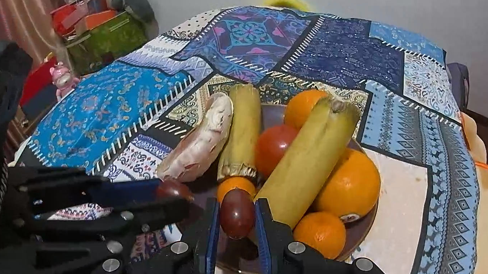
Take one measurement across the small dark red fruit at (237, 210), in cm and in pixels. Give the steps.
Real size ≈ 2.8 cm
Opposite edges: (237, 188), (237, 239)
Size in the image = 239 − 188 = 51 px
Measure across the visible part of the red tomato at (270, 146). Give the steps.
Real size ≈ 4.1 cm
Opposite edges: (256, 168), (285, 124)
Size in the image = √((285 − 256)² + (168 − 124)²) = 53 px
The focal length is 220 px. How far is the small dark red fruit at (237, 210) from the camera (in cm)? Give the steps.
Depth = focal length × real size ÷ size in the image = 220 × 2.8 ÷ 51 = 12.1 cm
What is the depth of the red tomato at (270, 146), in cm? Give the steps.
Depth = focal length × real size ÷ size in the image = 220 × 4.1 ÷ 53 = 17.0 cm
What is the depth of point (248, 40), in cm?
39.0
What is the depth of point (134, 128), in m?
0.269
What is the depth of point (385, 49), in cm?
32.0
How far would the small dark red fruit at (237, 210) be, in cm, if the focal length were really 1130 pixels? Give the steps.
Depth = focal length × real size ÷ size in the image = 1130 × 2.8 ÷ 51 = 62.0 cm
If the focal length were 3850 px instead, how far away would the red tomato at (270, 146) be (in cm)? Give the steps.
Depth = focal length × real size ÷ size in the image = 3850 × 4.1 ÷ 53 = 297.8 cm
